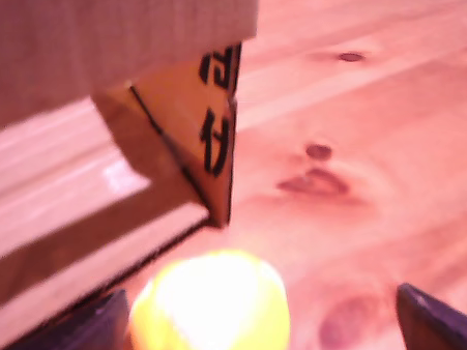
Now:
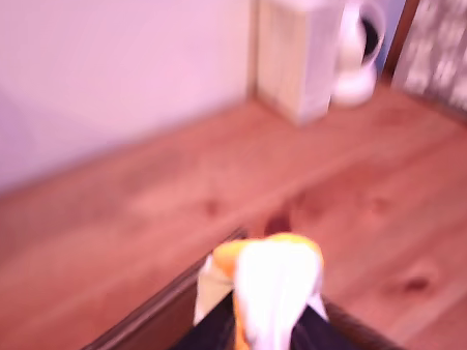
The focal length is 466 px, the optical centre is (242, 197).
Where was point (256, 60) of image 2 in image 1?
out of view
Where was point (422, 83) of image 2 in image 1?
out of view
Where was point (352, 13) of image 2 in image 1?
out of view
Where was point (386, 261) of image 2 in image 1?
[321, 34]
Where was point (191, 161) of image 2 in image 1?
out of view
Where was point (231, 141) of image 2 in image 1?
out of view
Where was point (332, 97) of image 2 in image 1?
out of view
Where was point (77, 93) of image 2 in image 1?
out of view
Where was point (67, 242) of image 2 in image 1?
out of view
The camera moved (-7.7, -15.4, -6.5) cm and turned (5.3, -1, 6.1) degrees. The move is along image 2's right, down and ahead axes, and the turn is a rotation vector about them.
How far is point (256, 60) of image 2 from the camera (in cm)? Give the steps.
In image 1: out of view, so can't triangulate
Estimated depth ≈ 59.7 cm
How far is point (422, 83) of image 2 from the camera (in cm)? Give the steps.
In image 1: out of view, so can't triangulate
Estimated depth ≈ 62.5 cm
